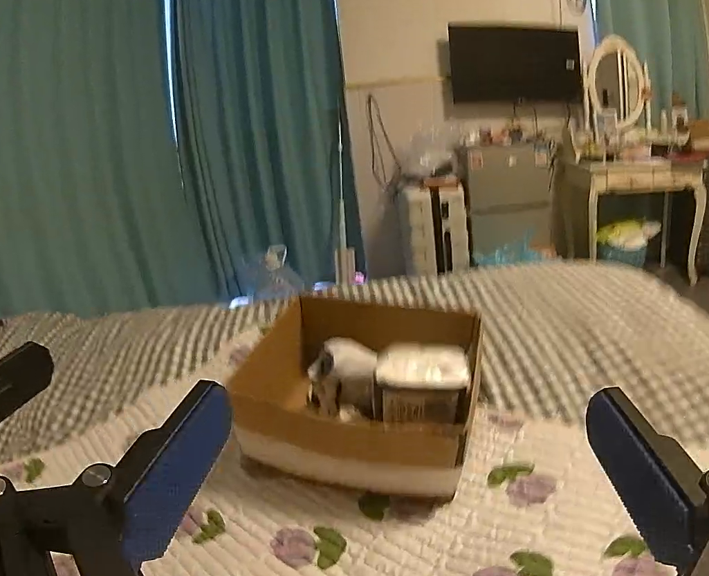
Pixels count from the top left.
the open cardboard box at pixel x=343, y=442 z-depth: 0.3 m
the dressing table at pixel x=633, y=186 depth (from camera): 1.7 m
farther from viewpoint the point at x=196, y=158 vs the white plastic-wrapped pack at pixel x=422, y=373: The point at x=196, y=158
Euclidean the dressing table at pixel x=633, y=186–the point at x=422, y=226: 1.1 m
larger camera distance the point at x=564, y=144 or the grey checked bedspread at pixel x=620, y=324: The point at x=564, y=144
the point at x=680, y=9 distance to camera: 1.6 m
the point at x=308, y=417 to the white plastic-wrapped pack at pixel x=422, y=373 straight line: 0.1 m
